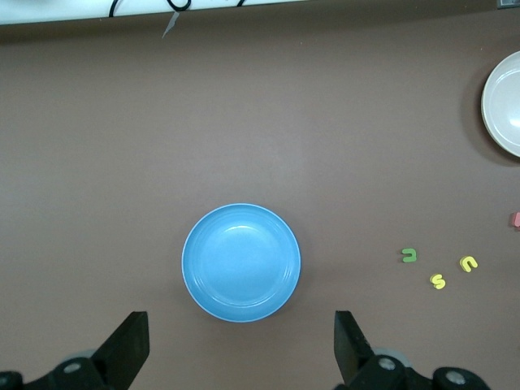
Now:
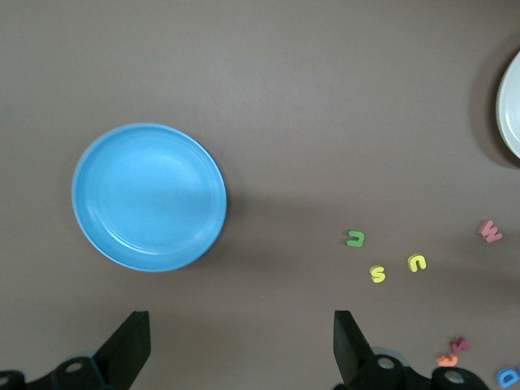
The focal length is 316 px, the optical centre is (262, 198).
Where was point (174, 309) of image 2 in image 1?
[275, 352]
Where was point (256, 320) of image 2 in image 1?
hidden
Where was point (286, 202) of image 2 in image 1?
[344, 239]
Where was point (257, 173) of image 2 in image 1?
[315, 222]
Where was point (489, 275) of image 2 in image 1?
out of view
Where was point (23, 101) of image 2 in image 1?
[134, 211]
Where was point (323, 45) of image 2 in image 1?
[339, 117]
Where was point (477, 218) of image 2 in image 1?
[506, 213]
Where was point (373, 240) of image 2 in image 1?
[424, 253]
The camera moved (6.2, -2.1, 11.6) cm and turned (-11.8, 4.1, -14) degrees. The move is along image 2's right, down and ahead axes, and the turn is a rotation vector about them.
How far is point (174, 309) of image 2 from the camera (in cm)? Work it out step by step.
Same point in image 1: (275, 352)
Lens distortion: small
With the camera's turn undone = (275, 352) rotated by (11.8, -4.1, 14) degrees = (225, 275)
Disparity in x = 225 - 174 = 51 px
Pixels from centre = 225 - 262 = -37 px
Depth = (focal length · move right - pixels from centre · move ahead) / disparity = (316 · 6.2 - (-37) · 11.6) / 51 = (1959.2 - (-429.2)) / 51 = 2388.4 / 51 = 46.8 cm
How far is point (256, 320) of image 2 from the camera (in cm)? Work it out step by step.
Same point in image 1: hidden, so can't triangulate
Estimated depth ≈ 48.3 cm
